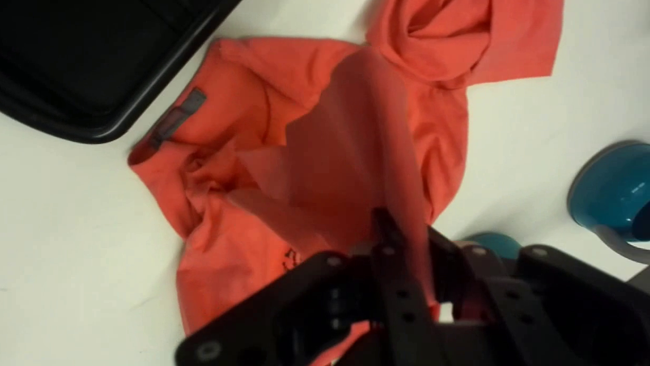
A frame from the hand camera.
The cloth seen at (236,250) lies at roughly 34.4 cm from the camera.
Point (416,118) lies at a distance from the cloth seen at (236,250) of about 20.6 cm.
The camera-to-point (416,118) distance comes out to 36.9 cm.
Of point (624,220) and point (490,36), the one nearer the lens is point (490,36).
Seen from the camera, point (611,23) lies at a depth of 39.4 cm.
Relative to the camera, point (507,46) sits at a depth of 35.1 cm.
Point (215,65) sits 32.9 cm from the camera.
